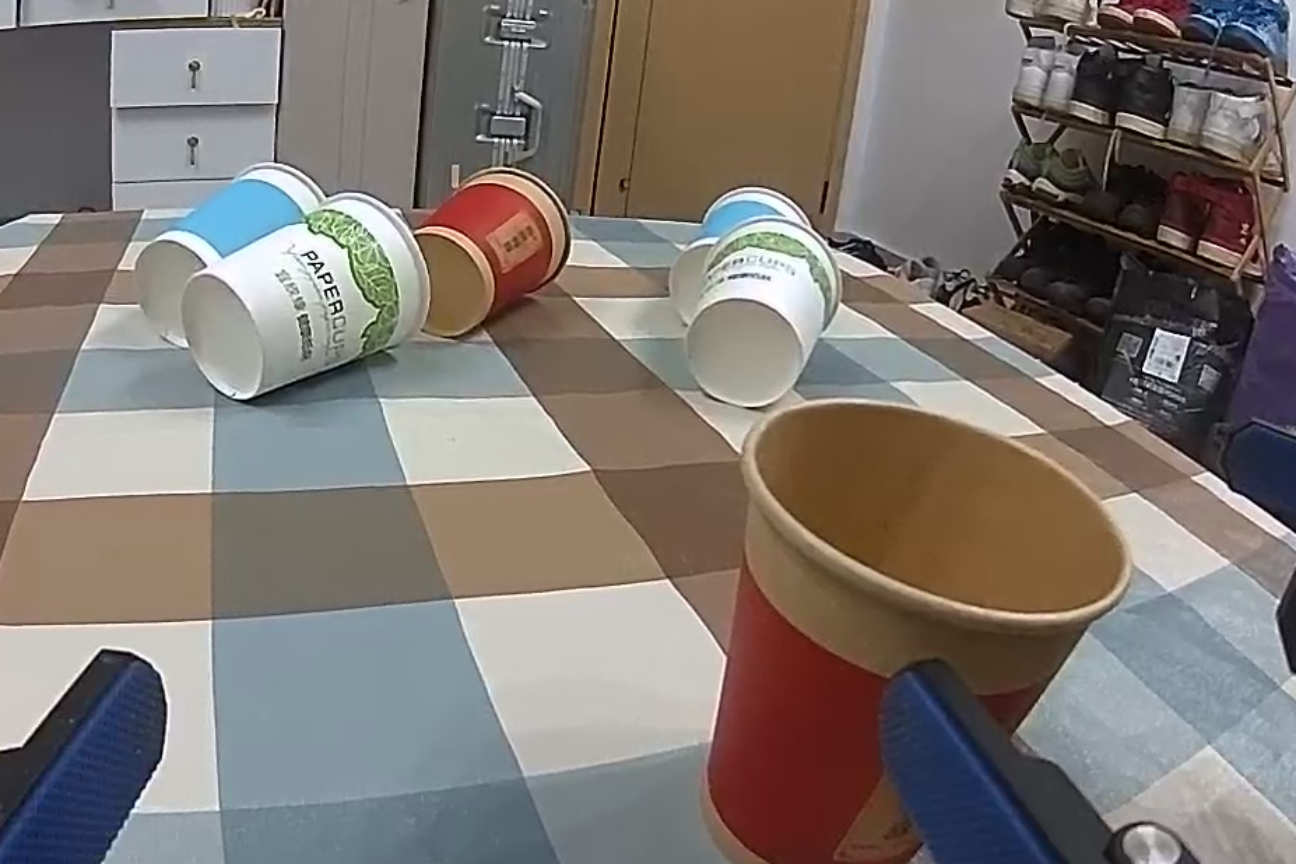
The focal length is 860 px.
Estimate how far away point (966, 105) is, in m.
2.232
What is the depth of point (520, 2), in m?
1.675
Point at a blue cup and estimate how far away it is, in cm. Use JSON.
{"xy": [266, 199], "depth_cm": 38.7}
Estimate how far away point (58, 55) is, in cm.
173.7
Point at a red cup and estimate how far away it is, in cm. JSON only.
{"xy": [499, 236], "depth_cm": 41.0}
